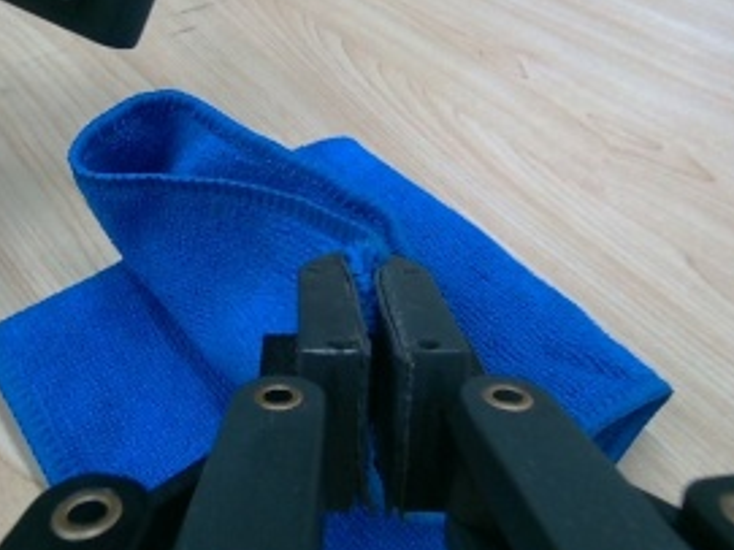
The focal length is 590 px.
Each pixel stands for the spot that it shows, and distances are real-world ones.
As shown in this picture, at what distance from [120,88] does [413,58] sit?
0.15 metres

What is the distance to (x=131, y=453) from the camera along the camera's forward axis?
0.478 ft

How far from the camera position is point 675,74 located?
1.041 feet

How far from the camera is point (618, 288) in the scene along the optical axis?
220mm

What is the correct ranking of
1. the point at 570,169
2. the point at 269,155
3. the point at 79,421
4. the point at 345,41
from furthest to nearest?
the point at 345,41 > the point at 570,169 > the point at 79,421 > the point at 269,155

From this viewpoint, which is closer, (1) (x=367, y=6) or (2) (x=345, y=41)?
(2) (x=345, y=41)

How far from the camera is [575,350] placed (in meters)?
0.17

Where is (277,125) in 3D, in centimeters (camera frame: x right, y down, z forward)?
(-4.2, -6.9, 27.0)

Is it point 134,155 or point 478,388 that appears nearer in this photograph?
point 478,388

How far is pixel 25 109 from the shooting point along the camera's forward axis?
0.874 ft

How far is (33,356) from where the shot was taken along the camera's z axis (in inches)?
6.37

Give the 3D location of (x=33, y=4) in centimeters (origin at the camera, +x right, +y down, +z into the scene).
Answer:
(-8.9, -7.3, 14.7)

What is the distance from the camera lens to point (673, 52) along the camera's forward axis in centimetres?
33.1

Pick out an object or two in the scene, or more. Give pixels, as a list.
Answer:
- blue cloth [196,226]

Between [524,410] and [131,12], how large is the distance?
0.486 feet

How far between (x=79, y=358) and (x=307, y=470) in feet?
0.43

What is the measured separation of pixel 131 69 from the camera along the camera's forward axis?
294 mm

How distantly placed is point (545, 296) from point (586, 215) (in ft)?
0.25
